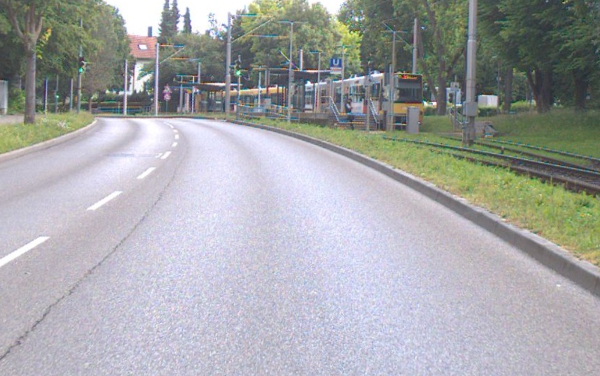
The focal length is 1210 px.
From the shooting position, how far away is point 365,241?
12474mm

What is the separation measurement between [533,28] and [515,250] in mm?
46972

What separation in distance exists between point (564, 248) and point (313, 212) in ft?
17.0

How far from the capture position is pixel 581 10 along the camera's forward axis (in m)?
50.2

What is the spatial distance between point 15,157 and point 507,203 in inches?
603

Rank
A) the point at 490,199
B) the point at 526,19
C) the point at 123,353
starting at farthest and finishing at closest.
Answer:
the point at 526,19 → the point at 490,199 → the point at 123,353

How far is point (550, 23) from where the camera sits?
2203 inches

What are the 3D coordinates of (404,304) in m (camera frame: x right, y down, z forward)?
(0.75, 0.80, 8.82)

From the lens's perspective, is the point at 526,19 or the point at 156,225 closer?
the point at 156,225

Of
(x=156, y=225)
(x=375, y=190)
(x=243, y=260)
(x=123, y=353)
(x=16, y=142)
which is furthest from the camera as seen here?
(x=16, y=142)

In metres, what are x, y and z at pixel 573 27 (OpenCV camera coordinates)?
(12.31, -6.86, 53.81)

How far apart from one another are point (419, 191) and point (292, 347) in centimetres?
1131

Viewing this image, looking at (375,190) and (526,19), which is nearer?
(375,190)

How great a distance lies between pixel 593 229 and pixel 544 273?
156 cm

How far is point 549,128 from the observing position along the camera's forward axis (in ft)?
183

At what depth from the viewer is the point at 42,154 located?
28.8m

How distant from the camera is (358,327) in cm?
791

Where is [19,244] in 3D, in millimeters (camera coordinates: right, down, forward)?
(-2816, 530, 12329)

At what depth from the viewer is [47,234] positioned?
12956 millimetres

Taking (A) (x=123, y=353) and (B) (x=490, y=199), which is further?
(B) (x=490, y=199)

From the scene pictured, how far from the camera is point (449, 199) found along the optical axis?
1668cm

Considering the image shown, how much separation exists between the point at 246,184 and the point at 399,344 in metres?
12.9

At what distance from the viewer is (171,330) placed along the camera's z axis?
7.80 m
